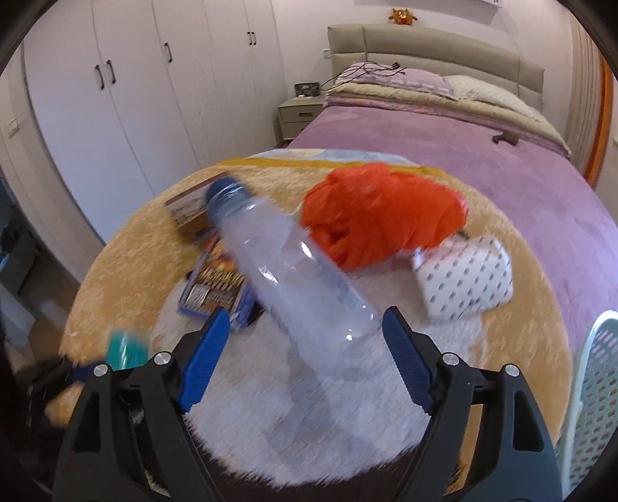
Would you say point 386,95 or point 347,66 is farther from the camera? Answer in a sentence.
When point 386,95 and point 347,66 are compared by camera distance, the farther is point 347,66.

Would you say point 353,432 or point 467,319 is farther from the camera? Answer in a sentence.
When point 353,432 and point 467,319 are compared by camera distance, the farther is point 467,319.

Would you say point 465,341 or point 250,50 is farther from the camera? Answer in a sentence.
When point 465,341 and point 250,50 are compared by camera distance, the farther is point 250,50.

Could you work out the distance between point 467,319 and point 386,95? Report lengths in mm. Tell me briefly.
Straight-line distance, point 467,319 to point 386,95: 1360 millimeters.

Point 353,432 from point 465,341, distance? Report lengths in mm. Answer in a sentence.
The vector from point 353,432 to point 465,341 has a length of 96 millimeters.

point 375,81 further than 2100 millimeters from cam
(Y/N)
N

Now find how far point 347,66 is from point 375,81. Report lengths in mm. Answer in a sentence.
The straight-line distance between point 375,81 and point 347,66 is 533 millimeters.

